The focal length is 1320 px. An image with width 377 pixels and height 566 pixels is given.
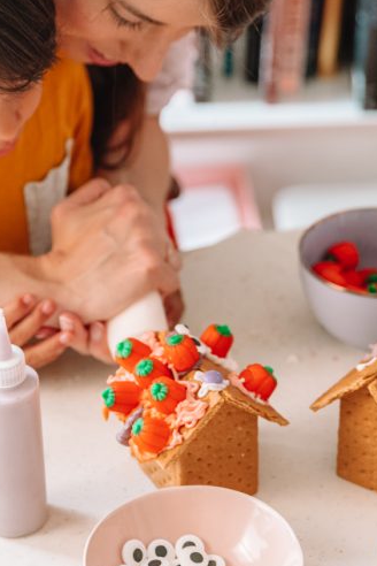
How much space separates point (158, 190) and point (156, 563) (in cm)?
56

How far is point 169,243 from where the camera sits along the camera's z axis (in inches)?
50.0

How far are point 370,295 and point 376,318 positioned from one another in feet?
0.07

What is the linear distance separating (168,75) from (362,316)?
396 millimetres

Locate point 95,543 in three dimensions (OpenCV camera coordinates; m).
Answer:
(-0.07, 0.18, 0.95)

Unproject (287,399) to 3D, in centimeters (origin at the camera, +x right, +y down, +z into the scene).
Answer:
(9, 10, 118)

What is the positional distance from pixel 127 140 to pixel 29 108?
0.29 m

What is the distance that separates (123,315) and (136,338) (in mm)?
112

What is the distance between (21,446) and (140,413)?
0.32ft

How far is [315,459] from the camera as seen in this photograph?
1.11 m

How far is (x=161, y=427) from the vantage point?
1.00m

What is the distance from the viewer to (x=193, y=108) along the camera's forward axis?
2.04 m

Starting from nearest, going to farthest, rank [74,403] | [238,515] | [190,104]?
1. [238,515]
2. [74,403]
3. [190,104]

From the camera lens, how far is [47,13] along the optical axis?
1047 millimetres

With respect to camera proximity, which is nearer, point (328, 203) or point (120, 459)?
point (120, 459)

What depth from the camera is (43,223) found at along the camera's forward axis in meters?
1.31

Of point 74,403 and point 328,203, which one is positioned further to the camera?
point 328,203

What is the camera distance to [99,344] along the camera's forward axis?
1.20 meters

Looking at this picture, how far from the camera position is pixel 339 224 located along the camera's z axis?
4.27 ft

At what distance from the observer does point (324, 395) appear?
3.50 ft

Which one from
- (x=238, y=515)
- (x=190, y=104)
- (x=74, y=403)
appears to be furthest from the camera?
(x=190, y=104)

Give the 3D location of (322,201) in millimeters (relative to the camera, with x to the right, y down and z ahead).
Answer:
(236, -143, 2320)

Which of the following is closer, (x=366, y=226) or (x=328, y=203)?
(x=366, y=226)
